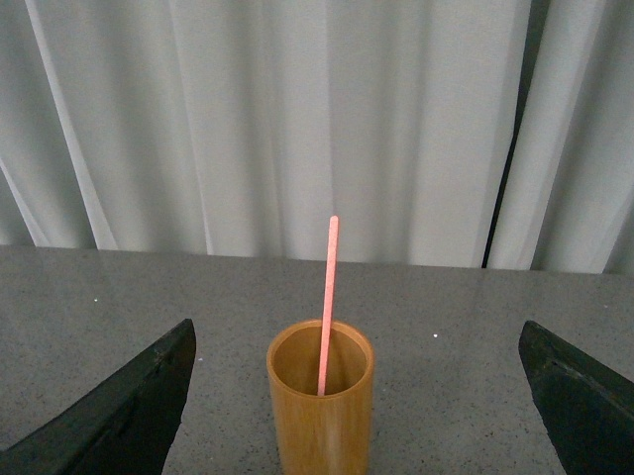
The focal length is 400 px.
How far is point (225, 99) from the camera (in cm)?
53.2
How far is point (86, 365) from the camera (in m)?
0.461
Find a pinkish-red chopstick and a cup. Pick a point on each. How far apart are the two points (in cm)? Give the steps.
Pinkish-red chopstick: at (329, 297), depth ≈ 31.5 cm
Cup: at (322, 430), depth ≈ 27.4 cm
Offset across the image ≈ 8.8 cm
Depth offset = 31.5 - 27.4 = 4.1 cm
Straight-line distance = sqrt(offset across the image^2 + depth offset^2) = sqrt(8.8^2 + 4.1^2) = 9.7 cm
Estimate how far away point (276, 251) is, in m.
0.690
